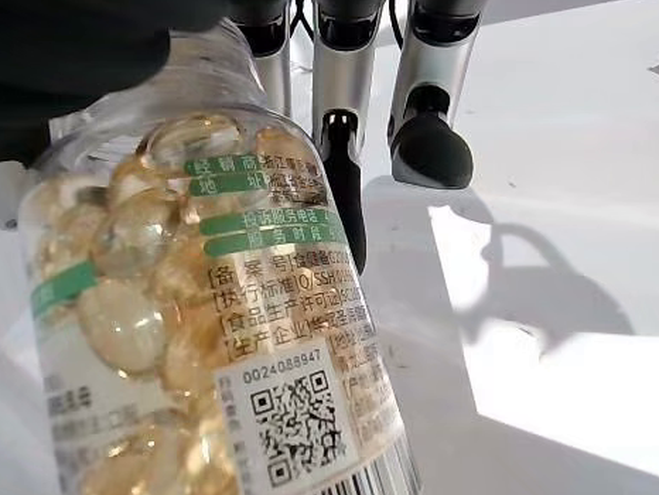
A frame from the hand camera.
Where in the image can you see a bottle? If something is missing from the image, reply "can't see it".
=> column 214, row 395
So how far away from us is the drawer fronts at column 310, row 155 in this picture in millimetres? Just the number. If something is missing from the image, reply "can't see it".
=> can't see it
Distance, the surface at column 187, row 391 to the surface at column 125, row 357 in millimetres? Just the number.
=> 11
